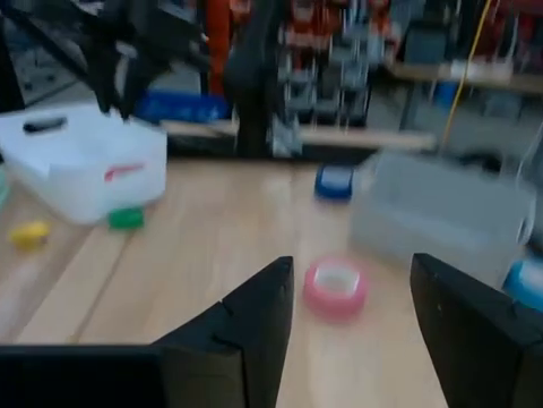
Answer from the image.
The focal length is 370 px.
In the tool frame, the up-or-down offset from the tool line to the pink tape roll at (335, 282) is 14.6 centimeters down.
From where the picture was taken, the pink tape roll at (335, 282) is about 36.8 centimeters away.
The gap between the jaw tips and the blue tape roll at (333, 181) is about 42.8 centimeters.
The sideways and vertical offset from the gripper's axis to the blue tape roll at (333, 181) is 1.2 centimeters right and 9.9 centimeters down.
